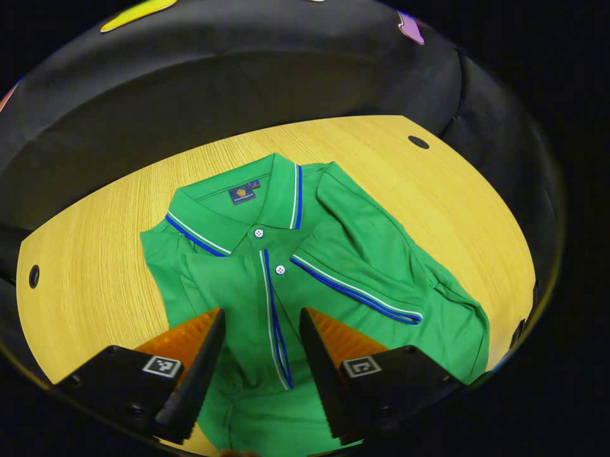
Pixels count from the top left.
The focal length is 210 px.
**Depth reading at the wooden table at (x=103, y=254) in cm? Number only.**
15.5

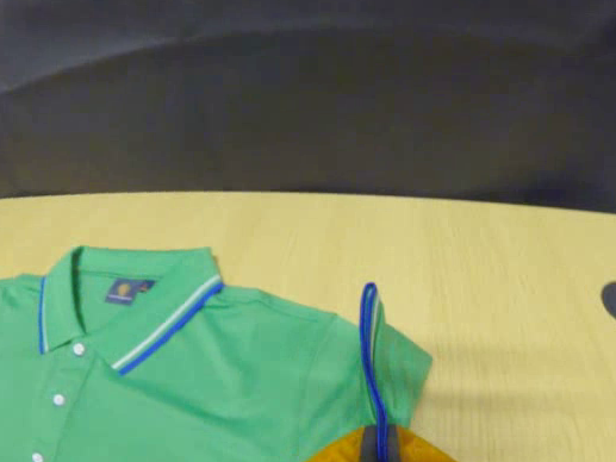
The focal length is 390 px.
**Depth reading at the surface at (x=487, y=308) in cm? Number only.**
24.4

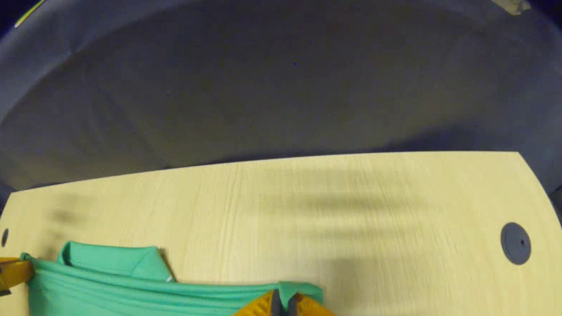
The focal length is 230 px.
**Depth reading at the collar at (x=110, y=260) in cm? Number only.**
15.4

